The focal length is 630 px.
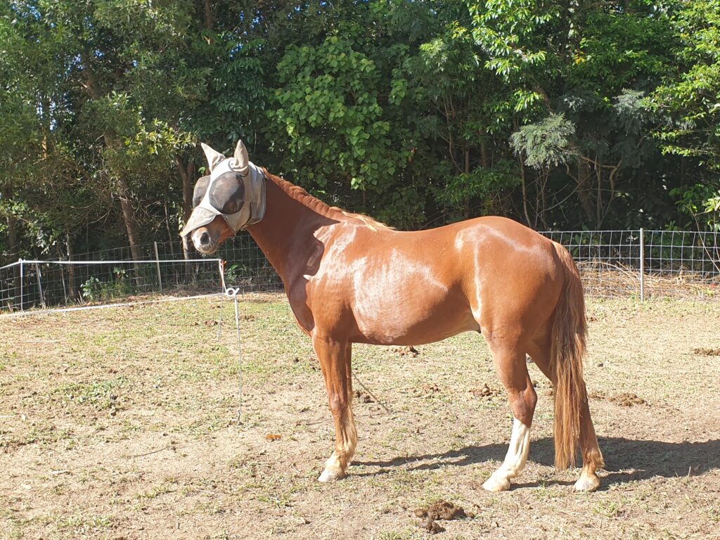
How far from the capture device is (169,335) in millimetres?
8352

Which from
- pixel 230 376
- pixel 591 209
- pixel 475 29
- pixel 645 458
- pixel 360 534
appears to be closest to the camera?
pixel 360 534

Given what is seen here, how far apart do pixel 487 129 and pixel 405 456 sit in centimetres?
901

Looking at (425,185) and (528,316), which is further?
(425,185)

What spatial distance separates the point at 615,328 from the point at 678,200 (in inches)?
214

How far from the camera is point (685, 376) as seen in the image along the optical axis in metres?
6.12

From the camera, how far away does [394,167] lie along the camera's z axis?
40.4 ft

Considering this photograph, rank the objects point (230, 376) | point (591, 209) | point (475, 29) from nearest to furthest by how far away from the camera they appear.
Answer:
point (230, 376), point (475, 29), point (591, 209)

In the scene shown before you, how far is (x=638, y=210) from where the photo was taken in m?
12.8

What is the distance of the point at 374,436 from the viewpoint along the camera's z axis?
15.6 ft

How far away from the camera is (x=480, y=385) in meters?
5.98

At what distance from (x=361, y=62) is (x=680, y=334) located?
718 cm

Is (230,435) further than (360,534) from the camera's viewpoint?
Yes

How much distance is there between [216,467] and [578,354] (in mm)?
2413

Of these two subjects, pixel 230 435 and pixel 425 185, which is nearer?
pixel 230 435

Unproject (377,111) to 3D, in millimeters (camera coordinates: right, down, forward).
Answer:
(320, -2946, 11781)

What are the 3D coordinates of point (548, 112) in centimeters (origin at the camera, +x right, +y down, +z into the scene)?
(347, -290, 1165)

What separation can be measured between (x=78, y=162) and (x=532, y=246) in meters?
11.5

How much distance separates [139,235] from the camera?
14102 millimetres

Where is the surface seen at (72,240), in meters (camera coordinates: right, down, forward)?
(-6.49, -0.66, 14.30)

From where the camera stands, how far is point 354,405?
18.0 feet

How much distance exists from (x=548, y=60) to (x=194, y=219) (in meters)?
9.33

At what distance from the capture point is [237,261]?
43.0 ft
